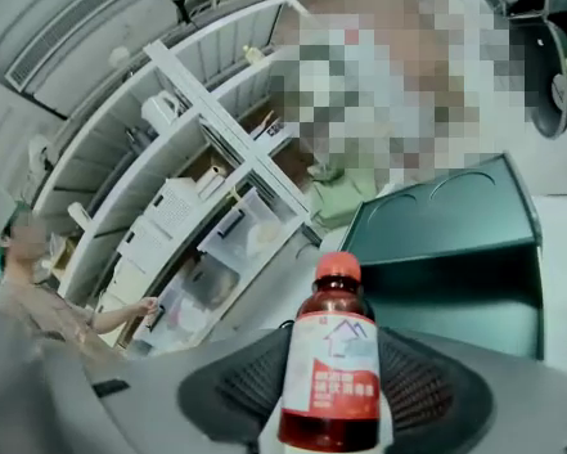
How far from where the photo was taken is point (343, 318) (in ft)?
0.31

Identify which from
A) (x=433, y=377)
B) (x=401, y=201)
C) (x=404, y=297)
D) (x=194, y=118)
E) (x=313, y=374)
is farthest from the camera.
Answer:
(x=194, y=118)

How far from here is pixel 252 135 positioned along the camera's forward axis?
1216 millimetres

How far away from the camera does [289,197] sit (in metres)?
1.12

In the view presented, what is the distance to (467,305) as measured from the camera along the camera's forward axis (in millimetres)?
135

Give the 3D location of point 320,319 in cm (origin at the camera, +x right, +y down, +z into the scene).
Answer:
(1.9, 5.1, 9.9)

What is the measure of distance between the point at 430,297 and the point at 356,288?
5.81 inches

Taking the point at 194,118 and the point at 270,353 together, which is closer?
the point at 270,353

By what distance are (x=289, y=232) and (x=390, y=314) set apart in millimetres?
934

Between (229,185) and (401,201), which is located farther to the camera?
(229,185)

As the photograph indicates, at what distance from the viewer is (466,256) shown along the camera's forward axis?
0.417ft

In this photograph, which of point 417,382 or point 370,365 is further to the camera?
point 370,365

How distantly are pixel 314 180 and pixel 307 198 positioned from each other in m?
0.11

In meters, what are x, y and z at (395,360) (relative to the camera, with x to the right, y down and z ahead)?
(0.056, 0.072, 0.078)

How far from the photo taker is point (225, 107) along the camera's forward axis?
1.18m

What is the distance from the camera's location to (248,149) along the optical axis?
103.9cm

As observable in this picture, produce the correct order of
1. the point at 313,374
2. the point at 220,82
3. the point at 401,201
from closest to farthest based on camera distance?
the point at 313,374 < the point at 401,201 < the point at 220,82

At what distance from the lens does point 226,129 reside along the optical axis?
1.00 m

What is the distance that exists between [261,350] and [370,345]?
2.31 inches

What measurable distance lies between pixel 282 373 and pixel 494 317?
0.645 feet

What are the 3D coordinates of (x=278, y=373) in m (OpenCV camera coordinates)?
(-0.007, 0.084, 0.098)

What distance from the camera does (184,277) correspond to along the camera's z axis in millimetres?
1092

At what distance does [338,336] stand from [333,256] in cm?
4.9
